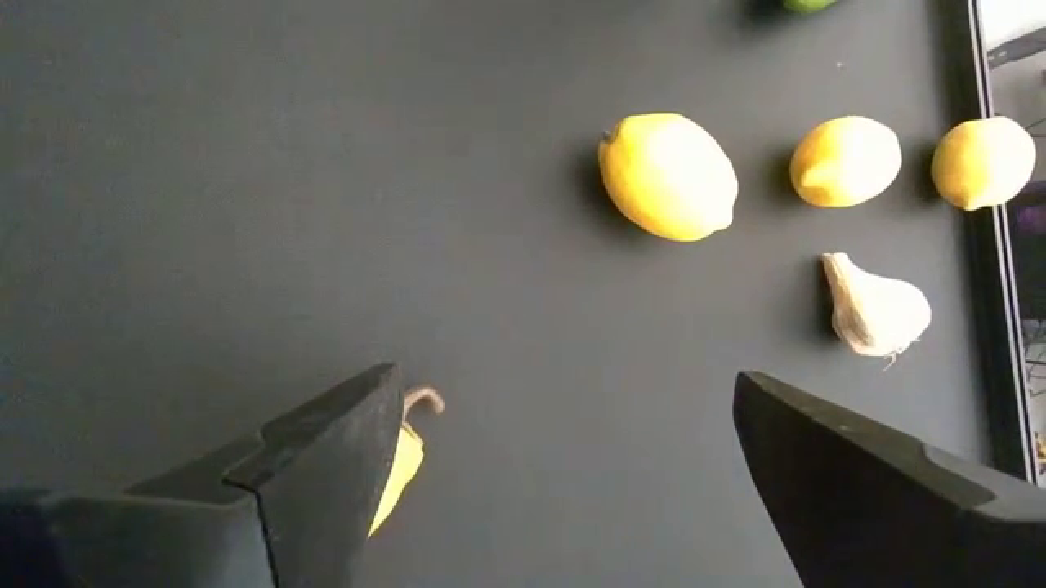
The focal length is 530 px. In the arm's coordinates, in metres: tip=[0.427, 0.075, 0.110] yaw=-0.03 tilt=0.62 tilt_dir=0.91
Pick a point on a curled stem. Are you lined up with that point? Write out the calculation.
Curled stem: pixel (425, 396)
Going straight down, the gripper lands at: (439, 377)
Gap right in the image ≈ -0.006 m
Gap up in the image ≈ -0.007 m
Image right, in the arm's axes = (cos(yaw), sin(yaw)) = (cos(-0.03), sin(-0.03)) = (1.000, -0.030)
Image up, in the arm's axes = (-sin(yaw), cos(yaw)) = (0.030, 1.000)
Move = gap right * image right + gap up * image up = -0.006 * (1.000, -0.030) + (-0.007) * (0.030, 1.000) = (-0.006, -0.007) m
New position = tip + move = (0.427, 0.075) + (-0.006, -0.007) = (0.421, 0.068) m
Length of the move = sqrt((-0.006)^2 + (-0.007)^2) = 0.009 m
Lined up (within 0.02 m)? 0.009 < 0.02, so yes
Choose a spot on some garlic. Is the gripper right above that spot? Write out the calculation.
Garlic: pixel (876, 306)
Going straight down, the gripper lands at: (439, 377)
Gap right in the image ≈ 0.248 m
Gap up in the image ≈ 0.039 m
Image right, in the arm's axes = (cos(yaw), sin(yaw)) = (cos(-0.03), sin(-0.03)) = (1.000, -0.030)
Image up, in the arm's axes = (-sin(yaw), cos(yaw)) = (0.030, 1.000)
Move = gap right * image right + gap up * image up = 0.248 * (1.000, -0.030) + 0.039 * (0.030, 1.000) = (0.249, 0.032) m
New position = tip + move = (0.427, 0.075) + (0.249, 0.032) = (0.676, 0.107) m
Length of the move = sqrt(0.249^2 + 0.032^2) = 0.251 m
Lined up (within 0.02 m)? 0.251 >= 0.02, so no
